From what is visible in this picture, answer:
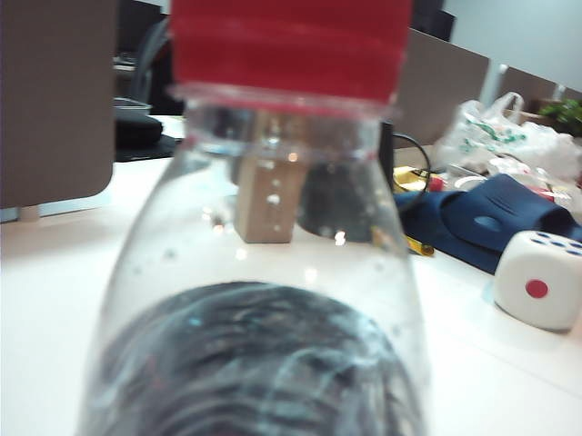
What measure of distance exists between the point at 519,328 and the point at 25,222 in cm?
56.8

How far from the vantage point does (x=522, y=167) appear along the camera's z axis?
71.9 centimetres

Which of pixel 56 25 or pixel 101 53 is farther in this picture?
pixel 101 53

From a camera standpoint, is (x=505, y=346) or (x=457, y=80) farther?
(x=457, y=80)

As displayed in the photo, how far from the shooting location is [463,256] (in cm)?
55.9

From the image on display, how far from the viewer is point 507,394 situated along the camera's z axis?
328 millimetres

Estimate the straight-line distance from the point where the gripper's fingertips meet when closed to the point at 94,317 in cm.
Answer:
30.2

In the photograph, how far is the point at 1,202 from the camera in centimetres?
46.0

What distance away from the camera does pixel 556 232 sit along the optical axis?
504 millimetres

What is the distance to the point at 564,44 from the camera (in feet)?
9.592

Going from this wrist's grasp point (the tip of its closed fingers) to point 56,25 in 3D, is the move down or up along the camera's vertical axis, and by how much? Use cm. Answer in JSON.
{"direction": "up", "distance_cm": 24.2}

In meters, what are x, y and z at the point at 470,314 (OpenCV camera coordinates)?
(0.182, 0.102, 0.440)

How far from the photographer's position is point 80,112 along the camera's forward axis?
1.598 ft

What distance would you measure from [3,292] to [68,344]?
0.103m

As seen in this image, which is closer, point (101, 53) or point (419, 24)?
point (101, 53)

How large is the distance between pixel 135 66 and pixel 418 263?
1758 millimetres

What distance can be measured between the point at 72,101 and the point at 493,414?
0.519 metres

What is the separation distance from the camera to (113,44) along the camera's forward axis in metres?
0.488

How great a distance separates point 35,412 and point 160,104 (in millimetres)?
1825

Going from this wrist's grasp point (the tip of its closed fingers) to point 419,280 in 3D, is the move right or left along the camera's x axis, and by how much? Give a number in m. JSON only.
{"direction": "right", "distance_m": 0.156}

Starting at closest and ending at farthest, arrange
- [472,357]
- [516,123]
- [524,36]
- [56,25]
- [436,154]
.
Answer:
[472,357] → [56,25] → [436,154] → [516,123] → [524,36]

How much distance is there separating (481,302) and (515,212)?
124 millimetres

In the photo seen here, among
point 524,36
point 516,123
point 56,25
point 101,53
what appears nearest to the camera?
point 56,25

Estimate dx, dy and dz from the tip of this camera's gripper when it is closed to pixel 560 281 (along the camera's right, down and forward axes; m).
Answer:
(0.262, 0.022, 0.306)

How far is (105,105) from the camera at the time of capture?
506 mm

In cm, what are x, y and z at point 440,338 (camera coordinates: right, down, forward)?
(13.3, 11.2, 38.9)

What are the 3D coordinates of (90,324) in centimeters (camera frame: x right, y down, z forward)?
(-16.9, 8.6, 33.7)
